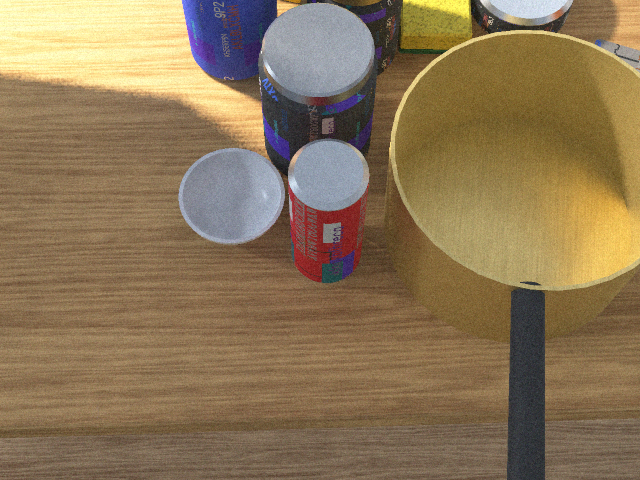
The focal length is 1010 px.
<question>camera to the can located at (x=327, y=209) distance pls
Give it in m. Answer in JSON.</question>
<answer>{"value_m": 0.643}</answer>
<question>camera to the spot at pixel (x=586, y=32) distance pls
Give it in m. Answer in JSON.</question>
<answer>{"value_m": 0.858}</answer>
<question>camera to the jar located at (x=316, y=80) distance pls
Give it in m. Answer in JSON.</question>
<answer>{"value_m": 0.683}</answer>
